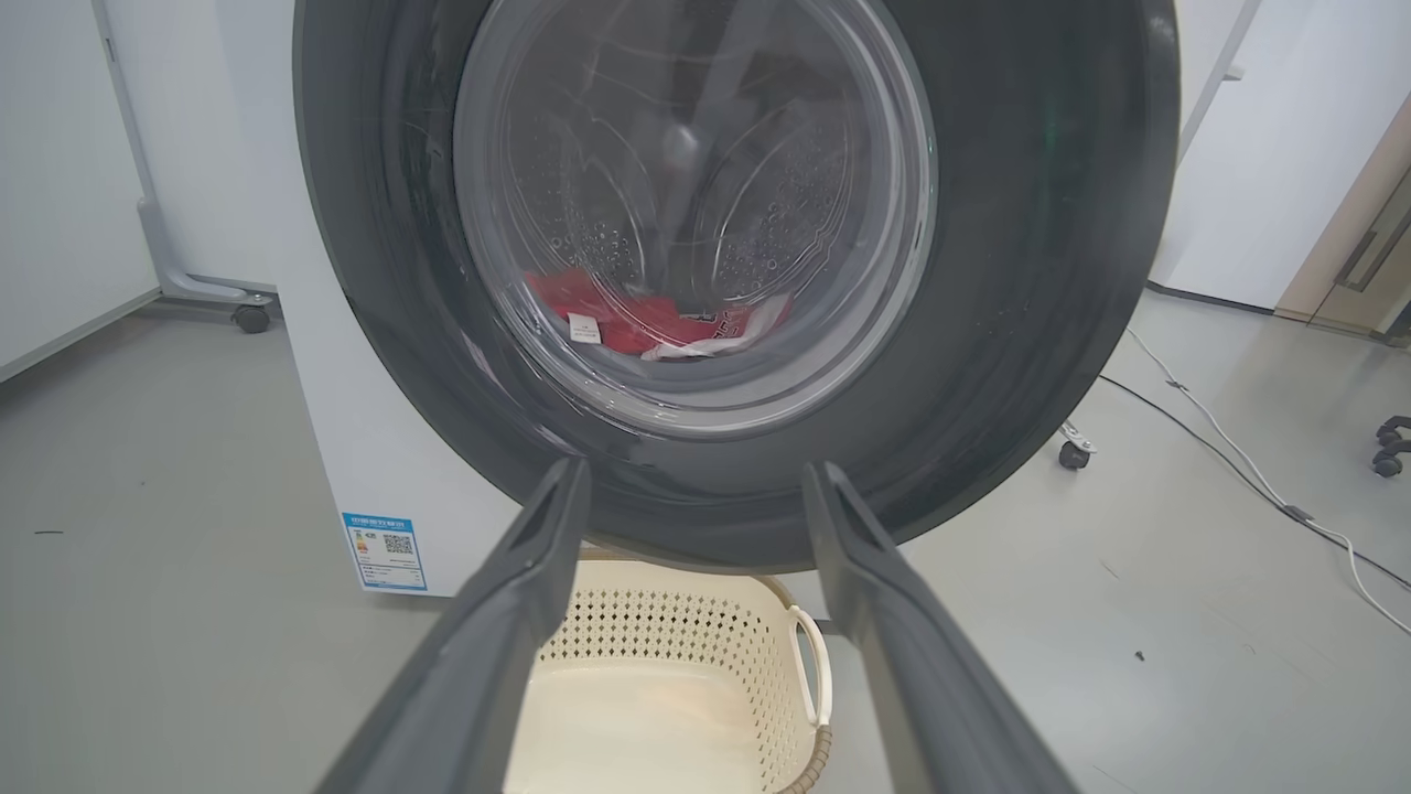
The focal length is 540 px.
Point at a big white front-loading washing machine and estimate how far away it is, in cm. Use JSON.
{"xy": [702, 244], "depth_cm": 39.8}
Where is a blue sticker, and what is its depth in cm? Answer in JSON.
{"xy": [379, 536], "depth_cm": 46.4}
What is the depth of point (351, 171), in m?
0.28
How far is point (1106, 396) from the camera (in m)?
1.26
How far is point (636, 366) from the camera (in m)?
0.41
